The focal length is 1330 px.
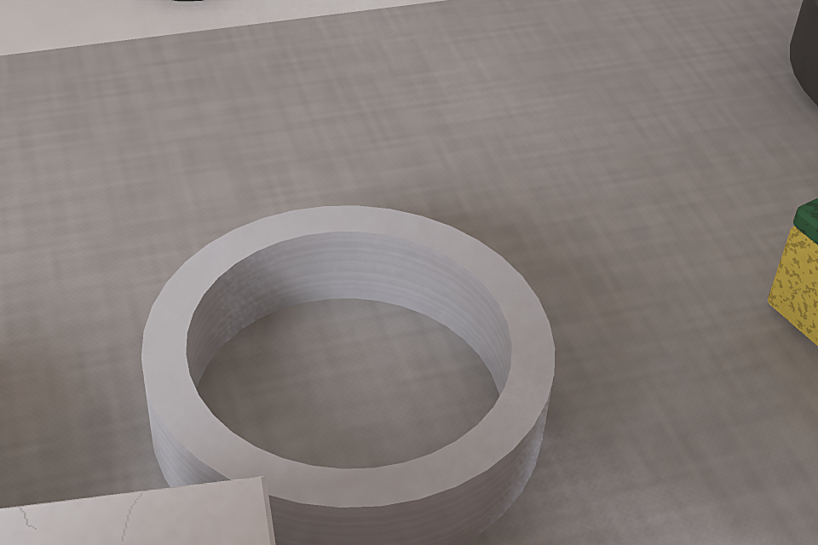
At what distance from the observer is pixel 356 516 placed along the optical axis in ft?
0.91

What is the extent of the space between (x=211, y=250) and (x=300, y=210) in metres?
0.03

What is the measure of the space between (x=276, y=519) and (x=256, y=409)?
4.8 cm

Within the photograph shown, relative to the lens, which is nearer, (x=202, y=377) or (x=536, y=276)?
(x=202, y=377)

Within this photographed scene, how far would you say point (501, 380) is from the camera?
328 mm

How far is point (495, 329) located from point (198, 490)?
4.20 inches

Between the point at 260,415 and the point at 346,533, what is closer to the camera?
the point at 346,533

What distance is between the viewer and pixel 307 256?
341mm

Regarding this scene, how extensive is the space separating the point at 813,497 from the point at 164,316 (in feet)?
0.52

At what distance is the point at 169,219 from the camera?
1.227ft

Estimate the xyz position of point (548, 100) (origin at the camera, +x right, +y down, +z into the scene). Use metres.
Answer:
(0.044, -0.055, 0.424)

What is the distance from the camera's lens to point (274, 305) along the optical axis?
34.8cm

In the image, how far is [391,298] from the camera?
35.2 centimetres

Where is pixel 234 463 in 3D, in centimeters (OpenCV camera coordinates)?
(-3.7, 4.1, 28.3)

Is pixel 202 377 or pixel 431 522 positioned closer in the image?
pixel 431 522

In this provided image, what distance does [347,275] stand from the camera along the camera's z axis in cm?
34.9

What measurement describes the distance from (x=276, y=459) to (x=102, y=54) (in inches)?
7.76

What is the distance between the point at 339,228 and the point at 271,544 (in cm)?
11.9

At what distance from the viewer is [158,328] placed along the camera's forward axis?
0.31 m

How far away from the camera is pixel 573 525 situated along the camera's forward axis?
0.999ft

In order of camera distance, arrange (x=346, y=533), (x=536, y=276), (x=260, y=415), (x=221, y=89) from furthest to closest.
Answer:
1. (x=221, y=89)
2. (x=536, y=276)
3. (x=260, y=415)
4. (x=346, y=533)

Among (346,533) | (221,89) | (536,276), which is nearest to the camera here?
(346,533)

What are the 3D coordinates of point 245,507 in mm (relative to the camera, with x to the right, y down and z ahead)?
(-30, 43, 241)
